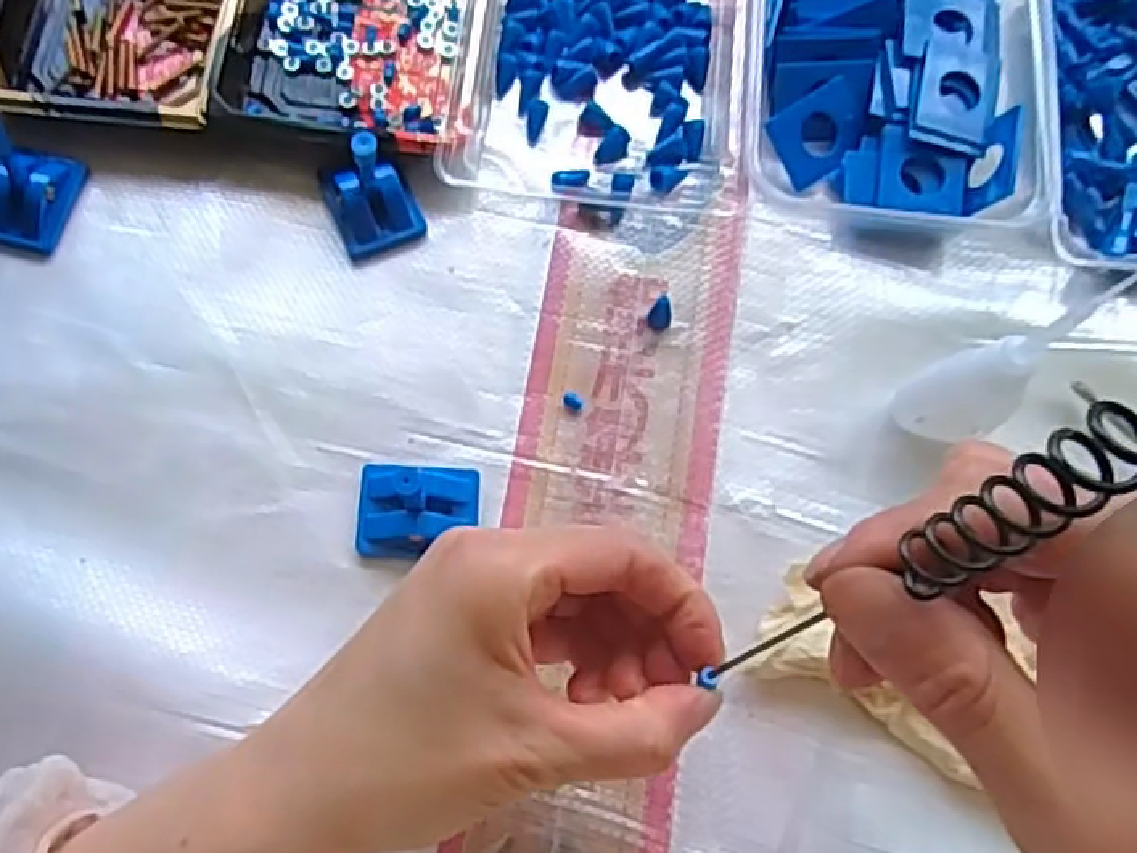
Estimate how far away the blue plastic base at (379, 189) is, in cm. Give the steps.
Opposite edges: (352, 133), (402, 249)
True size ≈ 5.1 cm
Size in pixels = √((402 - 352)² + (249 - 133)²) = 126 px
Focal length ≈ 990 px
Depth = focal length × true size / size in pixels = 990 × 5.1 / 126 = 40.1 cm
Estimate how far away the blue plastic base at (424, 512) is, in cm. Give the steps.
Opposite edges: (356, 514), (479, 514)
True size ≈ 4.5 cm
Size in pixels = 479 - 356 = 123 px
Depth = focal length × true size / size in pixels = 990 × 4.5 / 123 = 36.2 cm
